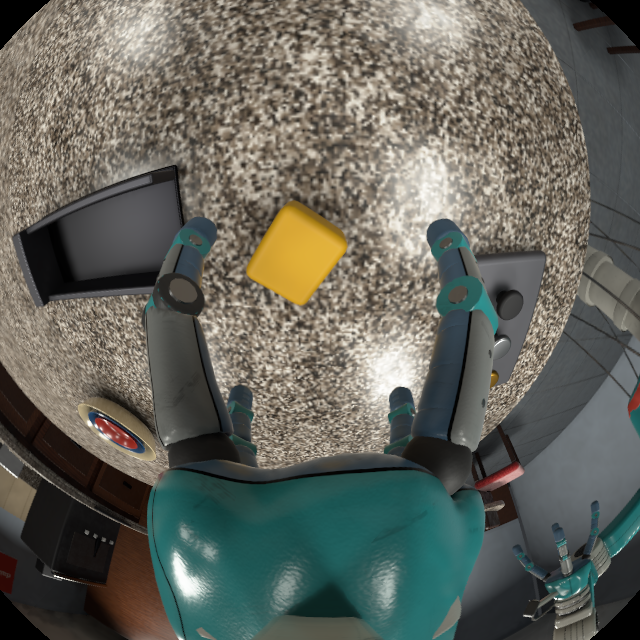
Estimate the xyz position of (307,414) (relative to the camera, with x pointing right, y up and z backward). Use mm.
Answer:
(-19, -146, -370)

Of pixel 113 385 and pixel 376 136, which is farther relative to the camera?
pixel 113 385

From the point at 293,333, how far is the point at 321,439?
0.789 feet

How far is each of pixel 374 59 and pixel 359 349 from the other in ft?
0.994

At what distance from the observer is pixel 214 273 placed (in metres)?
0.240

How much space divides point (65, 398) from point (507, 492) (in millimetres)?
5870

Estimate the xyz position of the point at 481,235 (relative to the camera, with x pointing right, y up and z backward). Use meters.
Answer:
(0.166, 0.087, -0.212)

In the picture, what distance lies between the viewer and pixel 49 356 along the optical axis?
33.3cm

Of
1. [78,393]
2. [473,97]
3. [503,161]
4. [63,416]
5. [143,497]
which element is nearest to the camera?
[473,97]

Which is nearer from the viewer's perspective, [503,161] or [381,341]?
[503,161]

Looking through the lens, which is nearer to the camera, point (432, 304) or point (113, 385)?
point (432, 304)

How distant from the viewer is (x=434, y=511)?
0.026m

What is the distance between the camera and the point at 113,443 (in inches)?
16.62

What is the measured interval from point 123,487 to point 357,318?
3.139 meters

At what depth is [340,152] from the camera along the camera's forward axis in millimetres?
178

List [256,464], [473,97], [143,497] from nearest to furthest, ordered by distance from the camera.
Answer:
[256,464] → [473,97] → [143,497]

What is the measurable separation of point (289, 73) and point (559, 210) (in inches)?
12.64

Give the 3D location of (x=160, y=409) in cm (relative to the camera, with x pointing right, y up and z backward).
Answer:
(-3.2, -1.8, -4.2)

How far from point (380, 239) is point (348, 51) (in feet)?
0.592

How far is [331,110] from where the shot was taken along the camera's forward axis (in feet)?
0.512

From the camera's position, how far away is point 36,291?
17.7 cm

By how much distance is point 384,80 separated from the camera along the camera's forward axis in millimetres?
137

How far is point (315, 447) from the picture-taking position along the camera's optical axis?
17.07 inches
